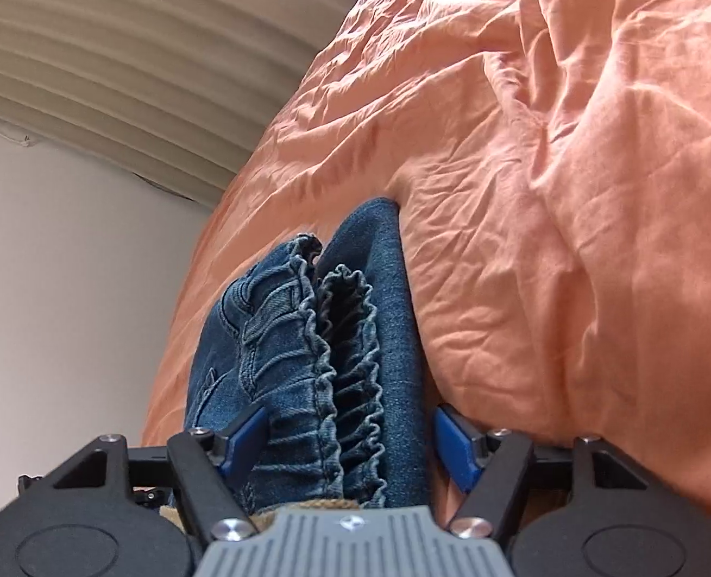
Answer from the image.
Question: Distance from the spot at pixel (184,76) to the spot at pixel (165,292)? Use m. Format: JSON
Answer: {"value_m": 0.90}

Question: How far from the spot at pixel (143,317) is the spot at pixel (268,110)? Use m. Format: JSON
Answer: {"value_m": 0.96}

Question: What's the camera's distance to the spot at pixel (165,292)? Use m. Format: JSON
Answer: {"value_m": 1.58}

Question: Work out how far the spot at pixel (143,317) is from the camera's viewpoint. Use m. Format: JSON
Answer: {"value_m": 1.46}

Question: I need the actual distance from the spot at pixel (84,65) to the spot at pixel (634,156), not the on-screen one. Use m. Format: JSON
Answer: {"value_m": 1.97}

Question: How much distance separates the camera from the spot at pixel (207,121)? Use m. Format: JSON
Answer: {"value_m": 1.56}

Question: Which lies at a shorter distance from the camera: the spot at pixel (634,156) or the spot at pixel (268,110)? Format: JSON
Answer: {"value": "spot at pixel (634,156)"}

